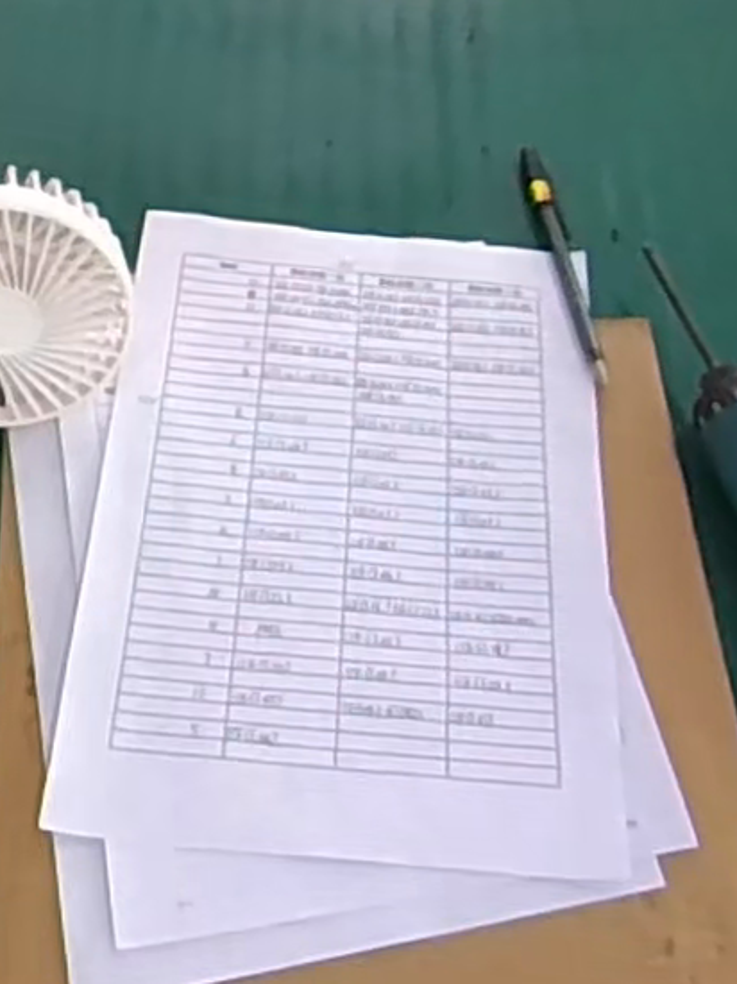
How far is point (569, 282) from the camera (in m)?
0.588
